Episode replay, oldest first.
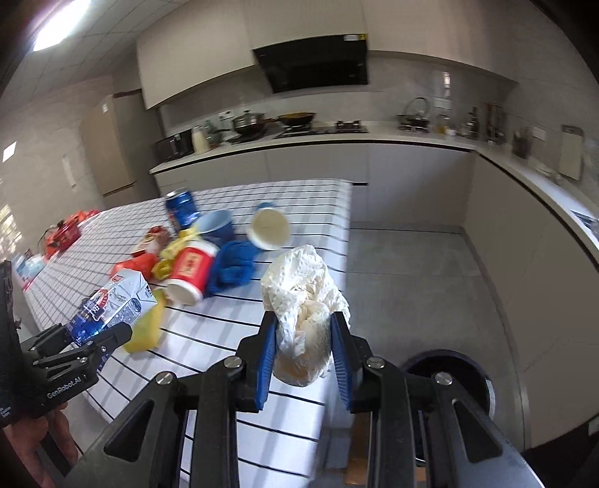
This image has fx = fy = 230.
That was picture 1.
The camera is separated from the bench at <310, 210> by 47.2 centimeters.
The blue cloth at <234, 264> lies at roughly 31.1 centimeters from the camera.
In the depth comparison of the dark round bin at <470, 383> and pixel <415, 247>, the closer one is the dark round bin at <470, 383>.
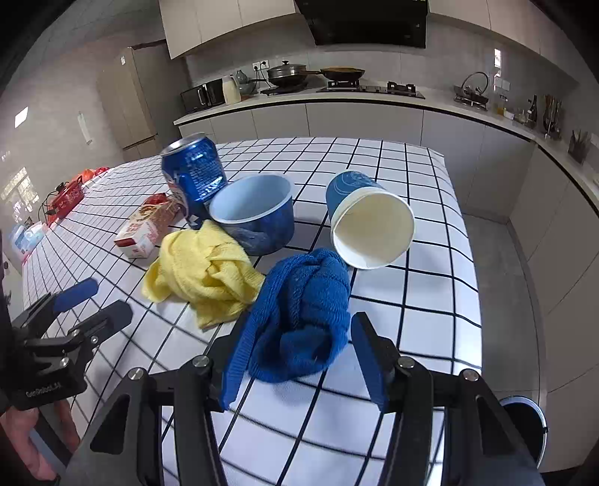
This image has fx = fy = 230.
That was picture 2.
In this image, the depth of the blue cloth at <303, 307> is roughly 13.8 centimeters.
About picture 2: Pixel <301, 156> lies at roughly 37.2 centimeters from the camera.
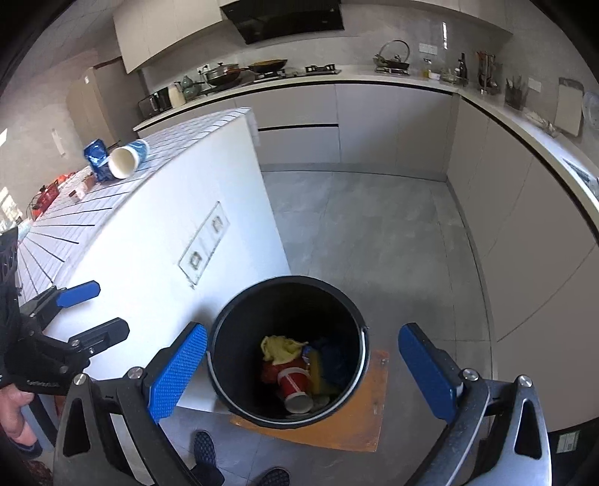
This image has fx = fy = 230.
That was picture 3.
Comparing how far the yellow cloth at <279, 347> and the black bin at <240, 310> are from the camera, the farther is the yellow cloth.
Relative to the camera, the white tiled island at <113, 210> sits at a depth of 26.4 centimeters.
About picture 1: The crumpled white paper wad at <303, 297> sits 11.9 centimeters from the camera.
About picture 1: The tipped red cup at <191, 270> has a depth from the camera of 28.9 centimeters.
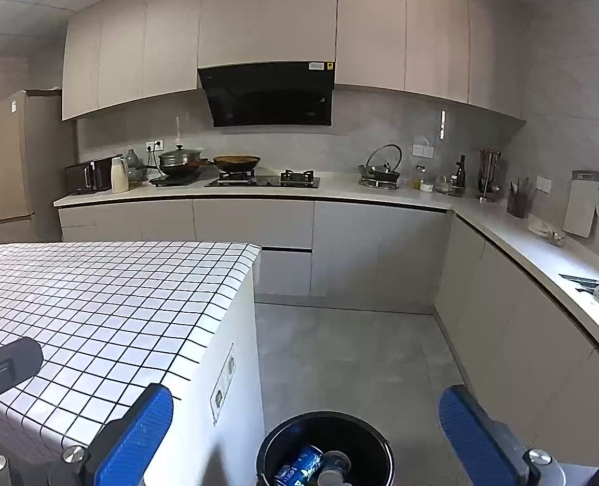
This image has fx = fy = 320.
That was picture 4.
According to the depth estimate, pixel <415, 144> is 222.3 centimeters from the camera.
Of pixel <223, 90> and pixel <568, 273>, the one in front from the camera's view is pixel <568, 273>.
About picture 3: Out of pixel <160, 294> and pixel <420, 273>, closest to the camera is pixel <160, 294>.
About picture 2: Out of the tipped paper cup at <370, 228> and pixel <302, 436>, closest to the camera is pixel <302, 436>.
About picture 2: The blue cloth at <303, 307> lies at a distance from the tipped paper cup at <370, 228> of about 8.0 centimeters.
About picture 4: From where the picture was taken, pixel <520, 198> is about 171.4 centimeters away.
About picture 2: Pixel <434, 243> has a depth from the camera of 20.4 centimeters.
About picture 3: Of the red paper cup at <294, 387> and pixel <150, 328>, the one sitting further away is the red paper cup at <294, 387>.
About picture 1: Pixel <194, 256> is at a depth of 30.3 centimeters.
